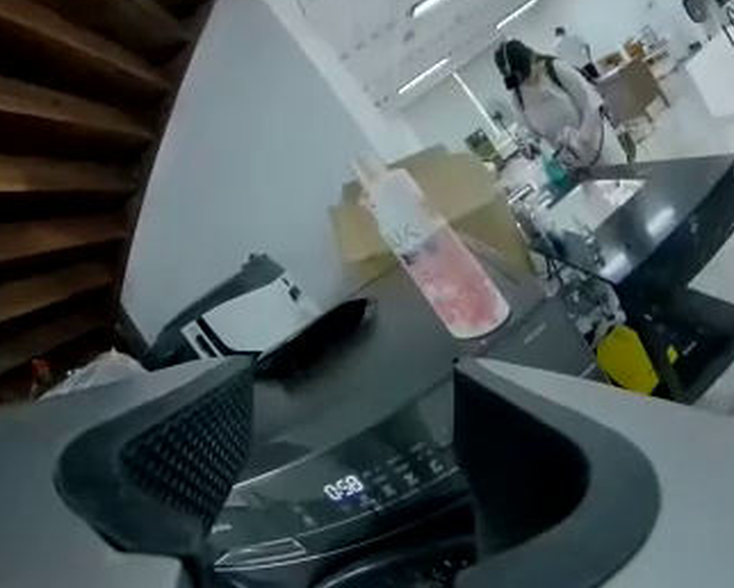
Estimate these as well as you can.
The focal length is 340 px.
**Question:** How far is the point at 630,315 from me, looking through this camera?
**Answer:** 0.70 m

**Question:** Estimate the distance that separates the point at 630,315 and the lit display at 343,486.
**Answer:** 0.71 m

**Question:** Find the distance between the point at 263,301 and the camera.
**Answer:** 1.33 m

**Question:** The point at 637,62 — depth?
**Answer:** 2.69 m

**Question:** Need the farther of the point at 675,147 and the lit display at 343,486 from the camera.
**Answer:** the point at 675,147

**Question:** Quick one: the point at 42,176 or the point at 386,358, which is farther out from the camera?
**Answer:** the point at 42,176

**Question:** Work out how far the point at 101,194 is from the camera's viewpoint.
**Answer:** 1.31 m

